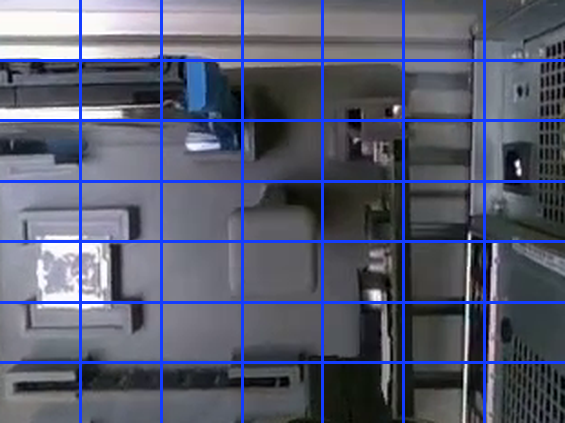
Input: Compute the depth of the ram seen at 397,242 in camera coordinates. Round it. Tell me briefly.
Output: The depth is 30 cm.
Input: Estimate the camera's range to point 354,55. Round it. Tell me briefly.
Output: Roughly 37 cm.
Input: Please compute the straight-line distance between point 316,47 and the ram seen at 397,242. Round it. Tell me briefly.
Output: Roughly 13 cm.
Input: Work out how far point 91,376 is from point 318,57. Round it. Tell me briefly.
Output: 20 cm
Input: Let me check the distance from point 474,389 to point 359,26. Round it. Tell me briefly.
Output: About 19 cm.
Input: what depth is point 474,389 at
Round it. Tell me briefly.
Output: 36 cm, roughly.
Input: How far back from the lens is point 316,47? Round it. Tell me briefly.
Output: 37 cm, roughly.
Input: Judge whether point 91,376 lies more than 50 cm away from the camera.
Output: Nope
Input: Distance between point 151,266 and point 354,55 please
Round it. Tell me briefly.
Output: About 15 cm, straight-line.
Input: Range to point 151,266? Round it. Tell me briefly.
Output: I'd say 37 cm.
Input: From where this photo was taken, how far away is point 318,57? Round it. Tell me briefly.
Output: Around 37 cm.
